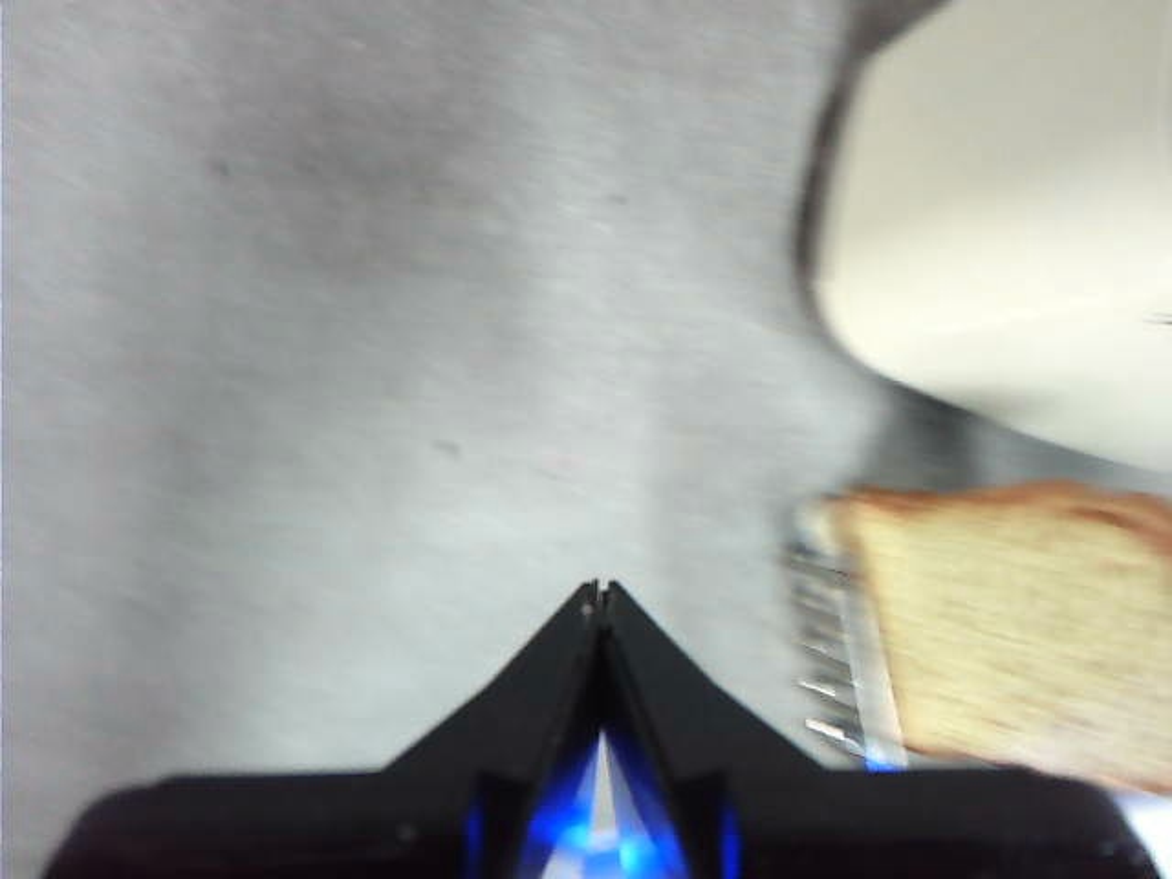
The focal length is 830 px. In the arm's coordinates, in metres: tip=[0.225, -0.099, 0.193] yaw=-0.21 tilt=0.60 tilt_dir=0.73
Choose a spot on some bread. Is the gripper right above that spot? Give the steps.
Bread: pixel (1022, 596)
Going straight down, the gripper lands at: (415, 571)
Gap right in the picture ≈ 0.204 m
Gap up in the picture ≈ -0.010 m
Picture right, in the arm's axes = (cos(yaw), sin(yaw)) = (cos(-0.21), sin(-0.21)) = (0.978, -0.208)
Picture up, in the arm's axes = (-sin(yaw), cos(yaw)) = (0.208, 0.978)
Move = gap right × picture right + gap up × picture up = 0.204 × (0.978, -0.208) + (-0.010) × (0.208, 0.978) = (0.197, -0.052) m
New position = tip + move = (0.225, -0.099) + (0.197, -0.052) = (0.422, -0.151) m
Length of the move = √(0.197² + (-0.052)²) = 0.204 m
Lined up (within 0.02 m)? 0.204 ≥ 0.02, so no
